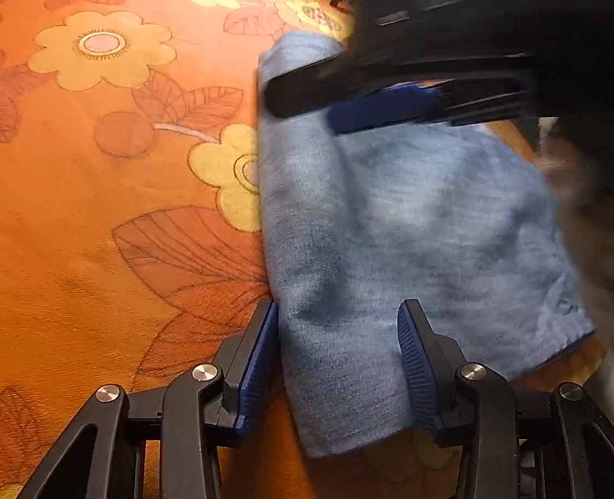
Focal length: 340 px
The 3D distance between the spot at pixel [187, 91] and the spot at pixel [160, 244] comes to 4.0 inches.
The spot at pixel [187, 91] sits 6.8 inches from the camera.
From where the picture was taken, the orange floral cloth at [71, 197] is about 4.4 inches away.
